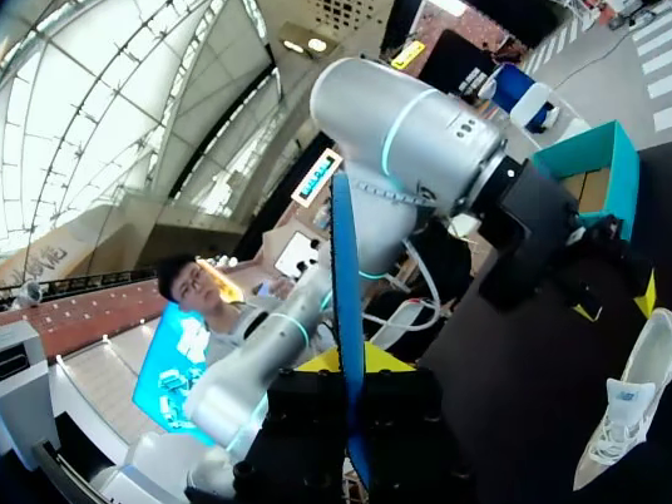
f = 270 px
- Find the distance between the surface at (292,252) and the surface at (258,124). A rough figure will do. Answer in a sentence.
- The distance separating the surface at (292,252) and the surface at (258,124) is roughly 3.4 m.
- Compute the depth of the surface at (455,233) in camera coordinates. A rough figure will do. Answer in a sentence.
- Looking through the camera, the surface at (455,233) is about 2.0 m away.
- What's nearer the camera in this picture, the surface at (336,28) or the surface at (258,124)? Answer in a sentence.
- When the surface at (336,28) and the surface at (258,124) are compared by distance to the camera, the closer is the surface at (336,28).
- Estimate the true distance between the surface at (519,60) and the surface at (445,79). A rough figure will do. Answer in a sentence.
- The distance separating the surface at (519,60) and the surface at (445,79) is roughly 2.1 m.
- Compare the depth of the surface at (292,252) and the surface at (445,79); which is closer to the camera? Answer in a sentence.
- Of the surface at (292,252) and the surface at (445,79), the camera is closer to the surface at (445,79).
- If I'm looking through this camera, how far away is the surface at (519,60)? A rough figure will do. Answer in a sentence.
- Measured from the camera, the surface at (519,60) is 3.9 m away.
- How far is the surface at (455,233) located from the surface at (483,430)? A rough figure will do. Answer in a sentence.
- Taking depth into account, the surface at (455,233) and the surface at (483,430) are 1.8 m apart.
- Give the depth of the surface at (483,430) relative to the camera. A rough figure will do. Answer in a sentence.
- The scene depth at the surface at (483,430) is 0.4 m.
